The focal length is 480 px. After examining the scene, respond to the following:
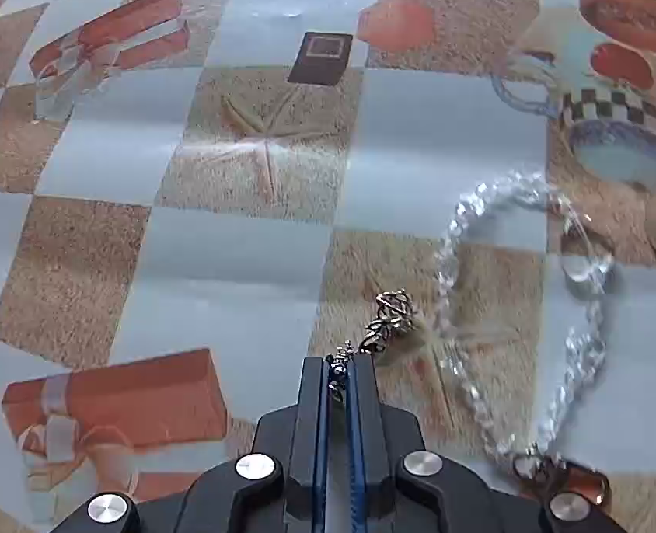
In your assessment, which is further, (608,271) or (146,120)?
(146,120)

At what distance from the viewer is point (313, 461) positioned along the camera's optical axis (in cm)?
8.4

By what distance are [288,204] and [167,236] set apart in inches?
1.70

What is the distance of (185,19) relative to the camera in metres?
0.19

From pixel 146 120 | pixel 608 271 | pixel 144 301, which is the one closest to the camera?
pixel 608 271

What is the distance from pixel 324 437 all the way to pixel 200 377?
59mm

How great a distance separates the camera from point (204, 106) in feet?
0.56

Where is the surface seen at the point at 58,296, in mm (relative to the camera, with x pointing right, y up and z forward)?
(-99, -12, 157)

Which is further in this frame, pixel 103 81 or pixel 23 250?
pixel 103 81

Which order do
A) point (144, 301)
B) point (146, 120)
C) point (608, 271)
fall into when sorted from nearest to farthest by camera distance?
point (608, 271), point (144, 301), point (146, 120)

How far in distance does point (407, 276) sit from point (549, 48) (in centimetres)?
10.4

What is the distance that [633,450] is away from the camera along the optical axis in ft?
0.35

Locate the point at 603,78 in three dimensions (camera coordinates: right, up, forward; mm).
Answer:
(101, 68, 144)

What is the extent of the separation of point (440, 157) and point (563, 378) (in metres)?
0.08

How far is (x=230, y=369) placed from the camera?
0.450 ft

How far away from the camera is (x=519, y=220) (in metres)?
0.14

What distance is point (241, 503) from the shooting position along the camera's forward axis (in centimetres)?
7.1

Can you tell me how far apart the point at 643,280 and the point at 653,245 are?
0.01 metres

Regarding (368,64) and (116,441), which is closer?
(116,441)

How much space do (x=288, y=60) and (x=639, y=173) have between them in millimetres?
134

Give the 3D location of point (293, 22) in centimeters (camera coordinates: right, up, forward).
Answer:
(-1.4, 9.9, 17.5)

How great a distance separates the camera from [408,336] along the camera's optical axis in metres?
0.13

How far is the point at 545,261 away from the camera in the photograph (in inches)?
5.16
